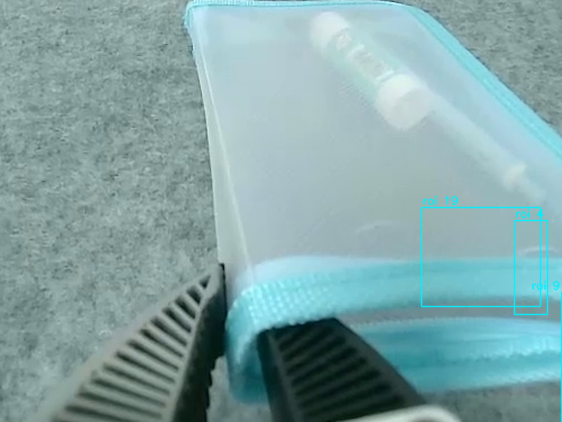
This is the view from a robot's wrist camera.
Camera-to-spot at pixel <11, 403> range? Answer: 18.3 cm
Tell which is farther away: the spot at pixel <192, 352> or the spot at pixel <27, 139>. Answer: the spot at pixel <27, 139>
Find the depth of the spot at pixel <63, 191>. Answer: 22.7 cm
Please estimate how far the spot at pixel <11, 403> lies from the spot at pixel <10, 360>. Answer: 1.6 cm
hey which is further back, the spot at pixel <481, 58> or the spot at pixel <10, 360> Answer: the spot at pixel <481, 58>
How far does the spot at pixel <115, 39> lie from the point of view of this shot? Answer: 27.6 cm
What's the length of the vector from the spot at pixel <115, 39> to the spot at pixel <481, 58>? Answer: 19.8 cm
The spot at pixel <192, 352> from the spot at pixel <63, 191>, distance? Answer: 15.6 cm
